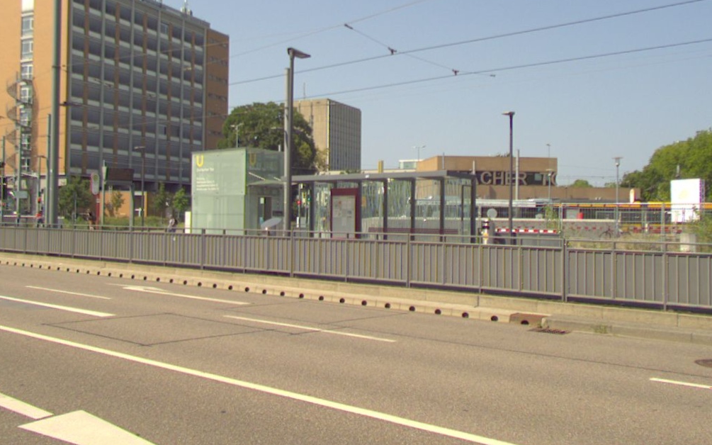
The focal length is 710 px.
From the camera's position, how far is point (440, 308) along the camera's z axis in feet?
38.3

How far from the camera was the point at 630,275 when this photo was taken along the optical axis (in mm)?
10451

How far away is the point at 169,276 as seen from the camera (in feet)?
53.5

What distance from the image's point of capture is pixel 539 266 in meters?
11.3

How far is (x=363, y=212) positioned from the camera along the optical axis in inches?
1051

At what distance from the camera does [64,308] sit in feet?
35.0

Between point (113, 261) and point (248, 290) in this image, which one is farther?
point (113, 261)

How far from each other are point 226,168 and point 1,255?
1180cm

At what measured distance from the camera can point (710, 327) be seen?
971cm

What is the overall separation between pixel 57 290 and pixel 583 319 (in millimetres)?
9715

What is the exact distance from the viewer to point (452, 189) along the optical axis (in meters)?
24.6

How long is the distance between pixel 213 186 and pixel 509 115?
14.8 meters

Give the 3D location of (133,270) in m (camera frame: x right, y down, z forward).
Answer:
(-5.61, 1.18, 17.54)

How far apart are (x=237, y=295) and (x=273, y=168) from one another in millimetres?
19975

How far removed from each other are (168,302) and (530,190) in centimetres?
6642

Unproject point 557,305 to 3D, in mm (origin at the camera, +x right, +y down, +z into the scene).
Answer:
(3024, 1208, 10952)

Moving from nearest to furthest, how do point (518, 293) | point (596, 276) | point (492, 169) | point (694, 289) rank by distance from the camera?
point (694, 289) < point (596, 276) < point (518, 293) < point (492, 169)

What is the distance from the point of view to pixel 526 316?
10786 mm

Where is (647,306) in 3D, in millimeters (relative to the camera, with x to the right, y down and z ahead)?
(4157, 1160, 10468)

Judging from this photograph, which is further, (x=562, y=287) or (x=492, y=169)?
(x=492, y=169)

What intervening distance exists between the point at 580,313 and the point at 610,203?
53.9 m

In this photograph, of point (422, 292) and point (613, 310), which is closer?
point (613, 310)

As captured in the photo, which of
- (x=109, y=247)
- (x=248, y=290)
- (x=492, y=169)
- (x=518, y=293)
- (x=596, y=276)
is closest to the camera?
(x=596, y=276)
